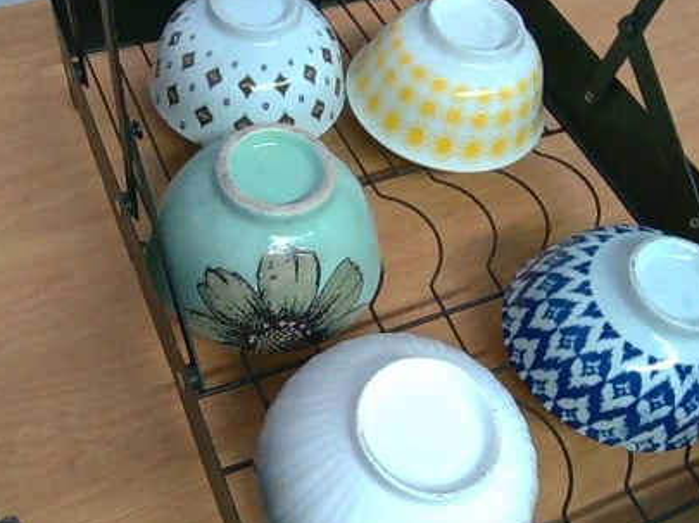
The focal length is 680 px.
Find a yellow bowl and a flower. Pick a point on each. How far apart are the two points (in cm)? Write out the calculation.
Yellow bowl: at (446, 85), depth ≈ 36.2 cm
Flower: at (280, 316), depth ≈ 30.6 cm
Difference across the image ≈ 15.4 cm
Depth difference = 36.2 - 30.6 = 5.6 cm
Straight-line distance = √(difference across the image² + depth difference²) = √(15.4² + 5.6²) = 16.4 cm
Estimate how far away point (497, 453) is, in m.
0.241
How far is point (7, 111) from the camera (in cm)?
41.7
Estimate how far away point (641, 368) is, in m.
0.287
